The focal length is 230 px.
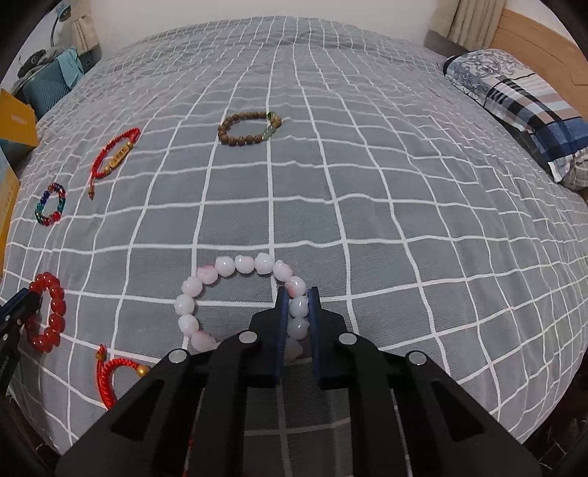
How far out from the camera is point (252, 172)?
6.65 inches

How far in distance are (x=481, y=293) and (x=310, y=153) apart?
18.6 centimetres

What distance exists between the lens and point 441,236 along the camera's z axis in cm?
15.6

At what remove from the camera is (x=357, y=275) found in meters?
0.136

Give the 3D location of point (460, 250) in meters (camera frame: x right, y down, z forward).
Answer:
(0.131, 0.009, 0.152)

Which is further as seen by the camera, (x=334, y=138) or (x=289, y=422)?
(x=334, y=138)

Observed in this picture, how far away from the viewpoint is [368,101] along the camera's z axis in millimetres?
275

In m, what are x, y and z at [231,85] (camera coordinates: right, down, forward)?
(-0.104, -0.233, 0.274)

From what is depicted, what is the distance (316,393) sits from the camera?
0.299ft

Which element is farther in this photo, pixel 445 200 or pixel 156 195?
pixel 445 200

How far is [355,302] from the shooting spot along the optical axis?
12.6 centimetres

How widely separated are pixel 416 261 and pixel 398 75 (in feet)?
1.859

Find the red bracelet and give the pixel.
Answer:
(55, 304)

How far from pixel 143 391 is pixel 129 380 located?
0.223 feet

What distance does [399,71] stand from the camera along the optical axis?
473mm

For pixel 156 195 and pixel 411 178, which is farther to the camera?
pixel 411 178

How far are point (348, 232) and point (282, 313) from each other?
80 mm

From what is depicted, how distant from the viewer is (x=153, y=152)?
0.574 ft

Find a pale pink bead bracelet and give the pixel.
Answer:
(228, 266)
